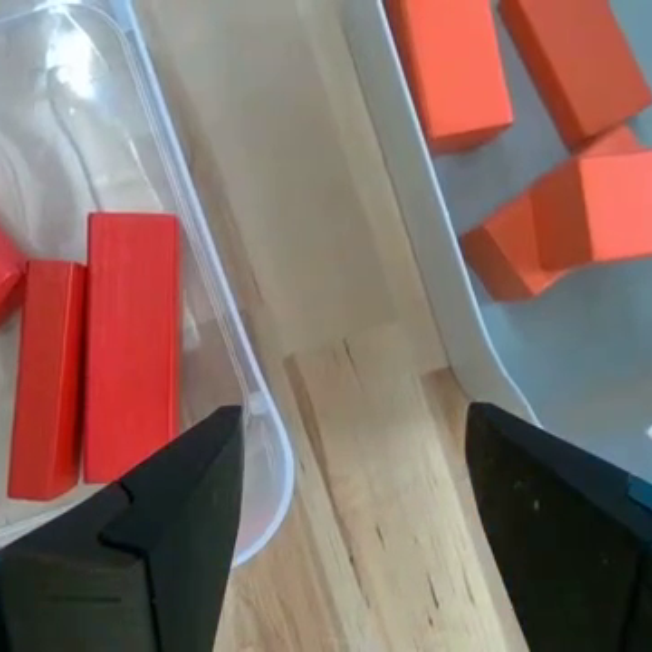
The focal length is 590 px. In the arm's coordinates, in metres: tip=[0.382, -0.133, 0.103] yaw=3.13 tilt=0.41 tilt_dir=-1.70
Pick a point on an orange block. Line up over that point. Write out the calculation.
Orange block: at (571, 42)
Spot straight below the gripper: (319, 392)
Error right in the picture ≈ 0.089 m
Error up in the picture ≈ 0.125 m
Picture right, in the arm's axes = (cos(yaw), sin(yaw)) = (cos(3.13), sin(3.13)) = (-1.000, 0.012)
Picture up, in the arm's axes = (-sin(yaw), cos(yaw)) = (-0.012, -1.000)
Move = error right × picture right + error up × picture up = 0.089 × (-1.000, 0.012) + 0.125 × (-0.012, -1.000) = (-0.090, -0.124) m
Goal = tip + move = (0.382, -0.133) + (-0.090, -0.124) = (0.292, -0.257) m
Distance to move = √((-0.090)² + (-0.124)²) = 0.153 m
Lined up to begin with (within 0.02 m)? 0.153 ≥ 0.02, so no
